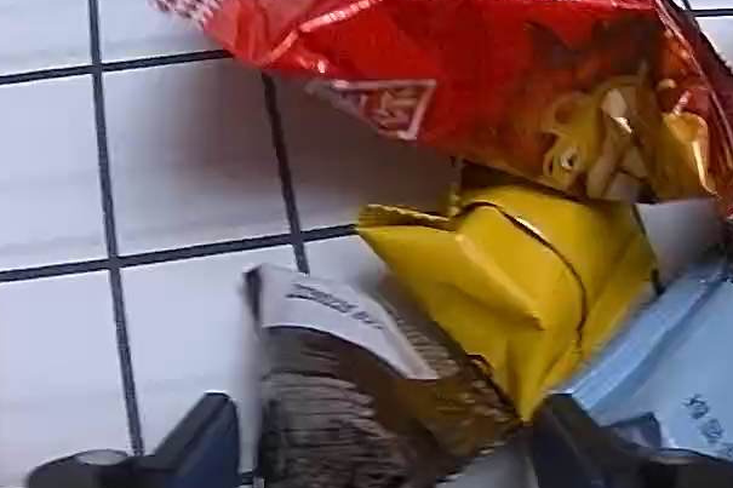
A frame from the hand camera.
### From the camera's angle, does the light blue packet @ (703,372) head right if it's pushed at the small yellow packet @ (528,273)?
No.

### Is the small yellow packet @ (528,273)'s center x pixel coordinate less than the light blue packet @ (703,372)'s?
Yes.

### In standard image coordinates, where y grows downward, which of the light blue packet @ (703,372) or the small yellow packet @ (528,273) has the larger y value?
The light blue packet.

